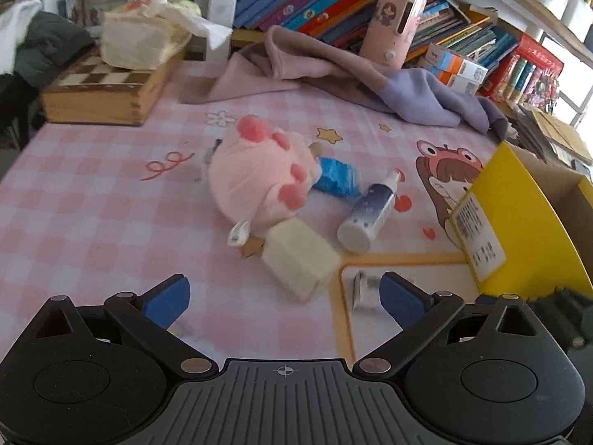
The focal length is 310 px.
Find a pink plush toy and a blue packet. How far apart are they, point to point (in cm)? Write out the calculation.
Pink plush toy: pixel (258, 178), depth ≈ 22.2 cm
Blue packet: pixel (336, 176), depth ≈ 30.7 cm
Offset across the image ≈ 7.2 cm
Depth offset = 30.7 - 22.2 = 8.5 cm
Straight-line distance = √(offset across the image² + depth offset²) = √(7.2² + 8.5²) = 11.1 cm
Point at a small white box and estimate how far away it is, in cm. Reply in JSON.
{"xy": [363, 290], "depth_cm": 22.9}
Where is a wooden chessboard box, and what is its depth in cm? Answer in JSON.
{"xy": [102, 92], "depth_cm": 29.2}
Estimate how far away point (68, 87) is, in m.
0.285
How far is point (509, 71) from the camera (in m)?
0.572
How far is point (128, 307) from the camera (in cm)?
8.3
